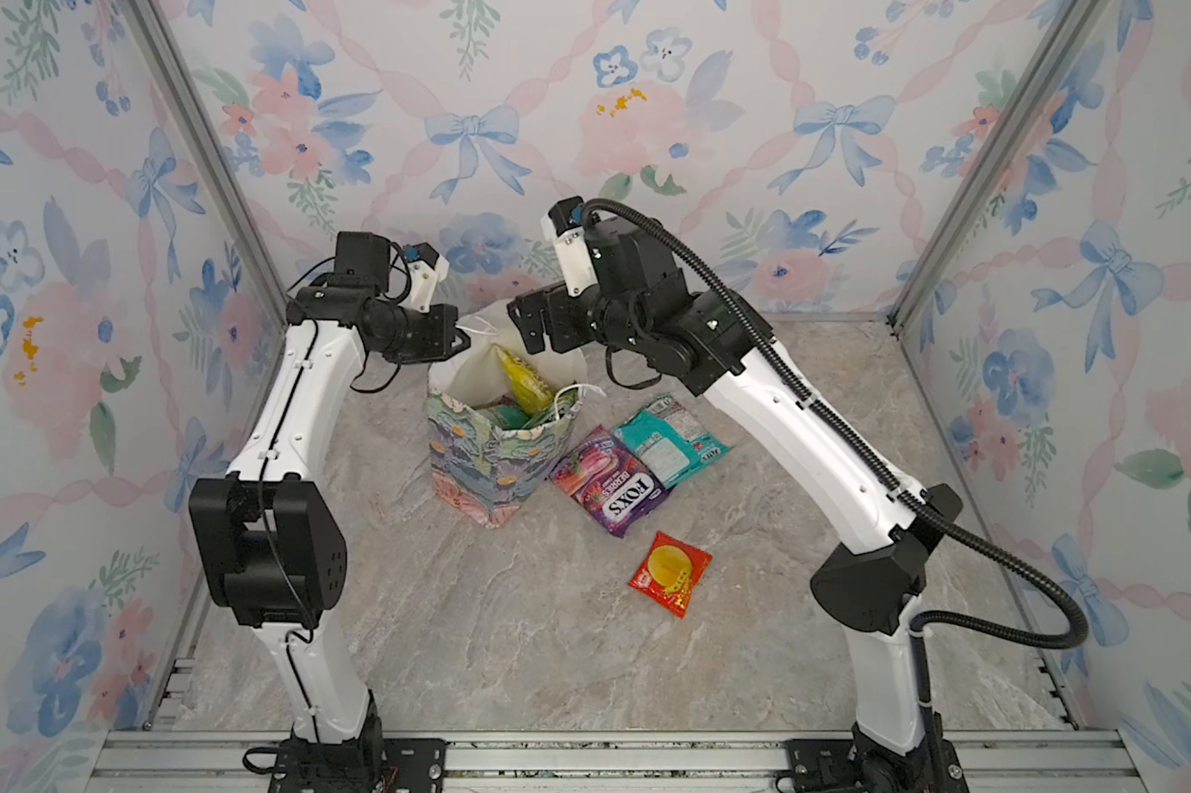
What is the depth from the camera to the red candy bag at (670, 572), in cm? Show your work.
Edges: (656, 602), (685, 543)
True size ≈ 9.4 cm
Size in the image = √((685 - 656)² + (602 - 543)²) = 66 px
Focal length ≈ 640 px
Depth = focal length · true size / size in the image = 640 · 9.4 / 66 = 91.2 cm
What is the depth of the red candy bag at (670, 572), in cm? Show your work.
Edges: (641, 558), (699, 587)
True size ≈ 8.7 cm
Size in the image = √((699 - 641)² + (587 - 558)²) = 65 px
Depth = focal length · true size / size in the image = 640 · 8.7 / 65 = 85.7 cm
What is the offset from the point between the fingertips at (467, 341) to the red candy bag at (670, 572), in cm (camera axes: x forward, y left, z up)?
2.3, -28.1, -32.2
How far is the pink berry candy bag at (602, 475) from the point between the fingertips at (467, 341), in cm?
29.6
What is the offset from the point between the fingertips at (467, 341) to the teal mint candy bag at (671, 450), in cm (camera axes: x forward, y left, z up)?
13.4, -30.2, -16.3
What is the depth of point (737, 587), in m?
0.90
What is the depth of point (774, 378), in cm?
51.2
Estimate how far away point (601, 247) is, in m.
0.55
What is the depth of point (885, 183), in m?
1.05
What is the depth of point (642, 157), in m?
1.02
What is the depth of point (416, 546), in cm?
93.9
